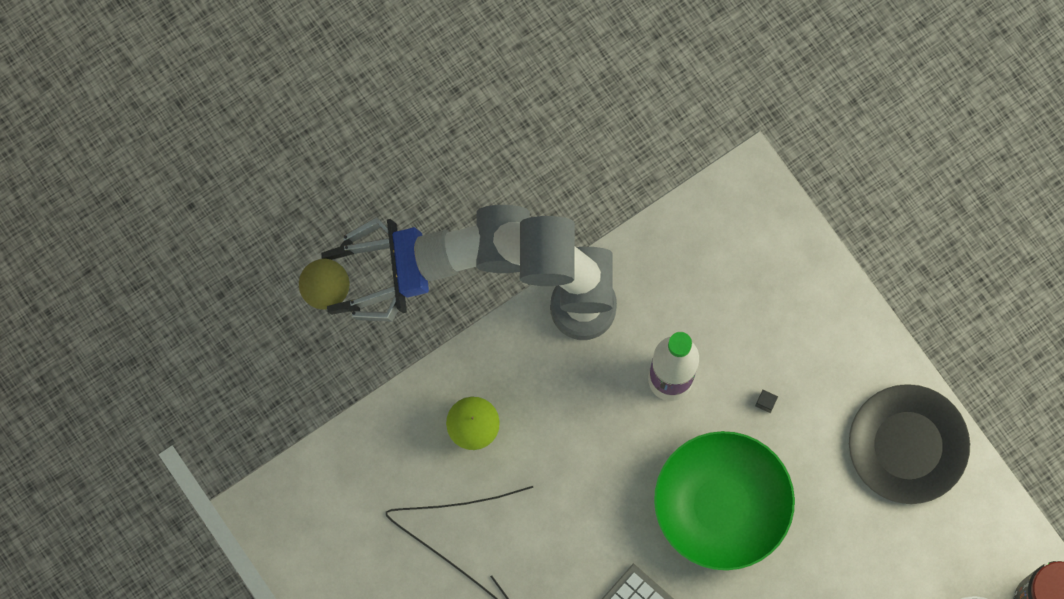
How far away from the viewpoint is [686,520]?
392.4 centimetres

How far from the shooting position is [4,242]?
488.3cm

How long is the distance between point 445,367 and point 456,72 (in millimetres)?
1090

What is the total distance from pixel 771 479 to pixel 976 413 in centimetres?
99.8

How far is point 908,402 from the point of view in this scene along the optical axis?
395.8cm

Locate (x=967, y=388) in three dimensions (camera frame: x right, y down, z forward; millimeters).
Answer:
(716, 147, 4841)

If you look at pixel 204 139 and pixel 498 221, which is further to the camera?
pixel 204 139

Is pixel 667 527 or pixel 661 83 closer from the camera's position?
pixel 667 527

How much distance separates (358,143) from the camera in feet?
16.16

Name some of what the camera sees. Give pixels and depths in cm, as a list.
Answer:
- ball (324, 283): 382.4 cm
- bowl (724, 500): 393.2 cm

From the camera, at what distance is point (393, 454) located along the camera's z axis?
3946mm

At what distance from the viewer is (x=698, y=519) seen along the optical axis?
12.880ft

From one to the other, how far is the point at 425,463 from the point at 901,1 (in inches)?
58.57

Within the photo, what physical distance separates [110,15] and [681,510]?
1584 mm

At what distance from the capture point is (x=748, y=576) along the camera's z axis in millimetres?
3913

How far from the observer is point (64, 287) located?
15.966 feet

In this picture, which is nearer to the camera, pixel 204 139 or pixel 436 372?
pixel 436 372

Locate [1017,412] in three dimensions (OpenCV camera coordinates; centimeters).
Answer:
(79.7, 18.5, 483.3)
